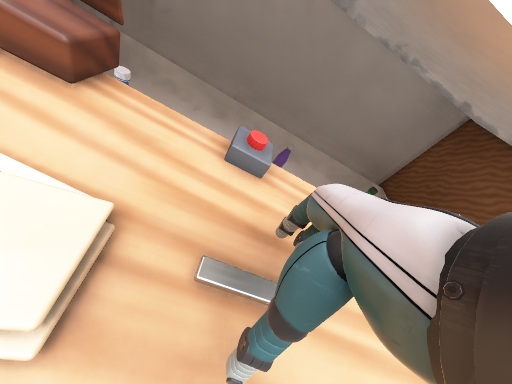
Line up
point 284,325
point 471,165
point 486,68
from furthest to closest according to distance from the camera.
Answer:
point 471,165 > point 486,68 > point 284,325

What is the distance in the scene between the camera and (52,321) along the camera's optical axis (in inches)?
4.26

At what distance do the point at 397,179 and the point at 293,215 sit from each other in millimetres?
1572

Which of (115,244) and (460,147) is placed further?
(460,147)

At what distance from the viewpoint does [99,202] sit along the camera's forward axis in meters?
0.14

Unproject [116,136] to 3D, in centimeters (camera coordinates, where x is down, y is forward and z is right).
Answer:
(-5.9, 21.7, -14.9)

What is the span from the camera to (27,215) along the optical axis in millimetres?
121

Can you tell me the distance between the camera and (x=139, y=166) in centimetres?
20.8

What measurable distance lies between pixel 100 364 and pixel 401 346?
152mm

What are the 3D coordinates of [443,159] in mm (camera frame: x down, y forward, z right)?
(-191, 1192, 1101)

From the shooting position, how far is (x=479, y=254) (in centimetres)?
4.1

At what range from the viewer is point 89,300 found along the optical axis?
0.13 metres

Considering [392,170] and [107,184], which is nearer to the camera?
[107,184]

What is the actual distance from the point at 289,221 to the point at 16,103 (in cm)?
27.1

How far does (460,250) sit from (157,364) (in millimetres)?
164

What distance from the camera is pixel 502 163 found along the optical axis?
941mm

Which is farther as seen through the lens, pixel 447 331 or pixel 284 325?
pixel 284 325

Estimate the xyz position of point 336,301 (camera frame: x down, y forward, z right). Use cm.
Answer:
(4.4, 8.2, 3.2)

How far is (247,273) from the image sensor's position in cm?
18.4

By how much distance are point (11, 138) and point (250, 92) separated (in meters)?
1.19

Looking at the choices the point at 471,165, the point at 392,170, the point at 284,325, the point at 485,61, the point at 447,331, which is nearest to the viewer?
the point at 447,331

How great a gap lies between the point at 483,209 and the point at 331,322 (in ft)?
3.97

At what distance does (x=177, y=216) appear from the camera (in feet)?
0.64
